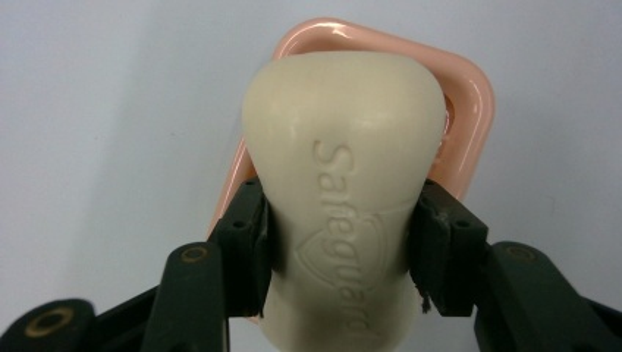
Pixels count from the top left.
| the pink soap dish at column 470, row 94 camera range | 11 centimetres. |
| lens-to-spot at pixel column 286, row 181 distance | 8 centimetres. |
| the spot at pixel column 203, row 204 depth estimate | 17 centimetres. |
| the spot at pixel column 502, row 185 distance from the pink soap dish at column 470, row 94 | 5 centimetres. |
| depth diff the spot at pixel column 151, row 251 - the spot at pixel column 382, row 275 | 9 centimetres. |
